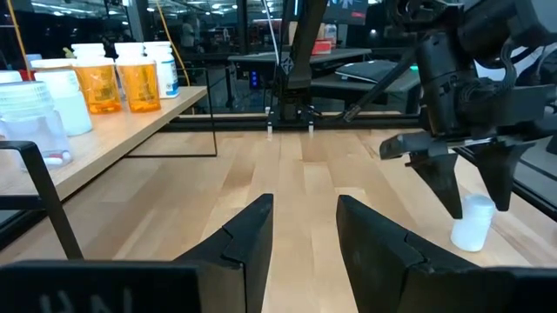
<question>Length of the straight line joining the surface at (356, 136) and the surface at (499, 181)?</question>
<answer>~390 mm</answer>
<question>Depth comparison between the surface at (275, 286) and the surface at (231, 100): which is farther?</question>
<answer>the surface at (231, 100)</answer>
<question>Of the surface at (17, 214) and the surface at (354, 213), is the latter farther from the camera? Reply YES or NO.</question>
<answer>NO</answer>
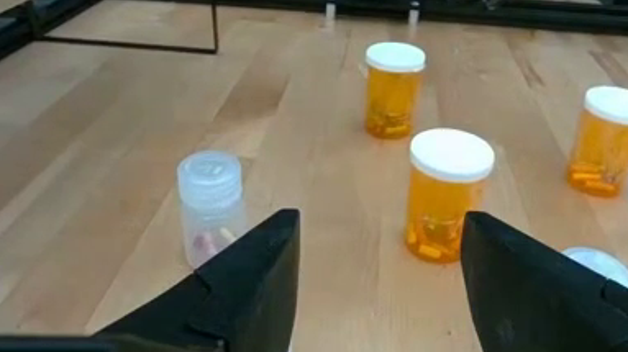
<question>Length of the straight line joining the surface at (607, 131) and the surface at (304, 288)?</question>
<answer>~223 mm</answer>
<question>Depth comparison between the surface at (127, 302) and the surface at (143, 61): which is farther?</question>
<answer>the surface at (143, 61)</answer>
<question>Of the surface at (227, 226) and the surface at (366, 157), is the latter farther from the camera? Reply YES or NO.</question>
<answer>YES</answer>
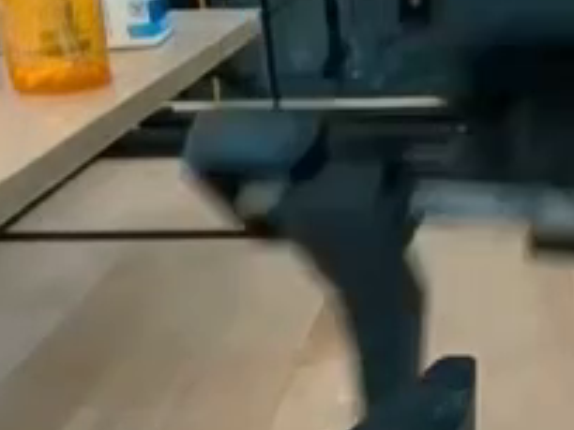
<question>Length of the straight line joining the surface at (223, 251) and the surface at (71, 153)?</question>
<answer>~266 mm</answer>
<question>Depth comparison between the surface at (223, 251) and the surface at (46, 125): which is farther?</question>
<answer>the surface at (223, 251)</answer>
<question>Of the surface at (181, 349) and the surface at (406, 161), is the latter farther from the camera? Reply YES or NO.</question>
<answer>NO</answer>
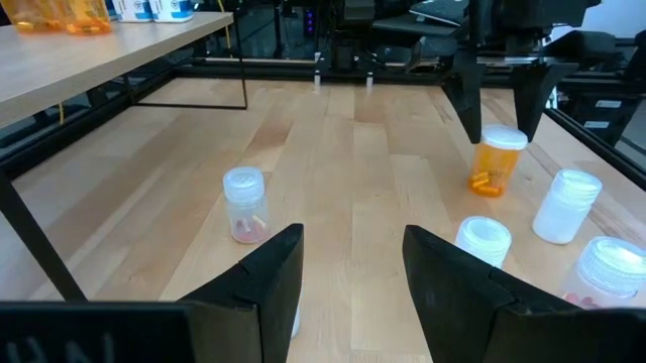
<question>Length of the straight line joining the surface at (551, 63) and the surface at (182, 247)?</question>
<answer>~387 mm</answer>
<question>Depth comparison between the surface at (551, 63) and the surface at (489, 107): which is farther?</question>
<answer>the surface at (489, 107)</answer>
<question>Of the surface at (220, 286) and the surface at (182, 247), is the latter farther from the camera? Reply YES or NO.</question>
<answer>YES</answer>
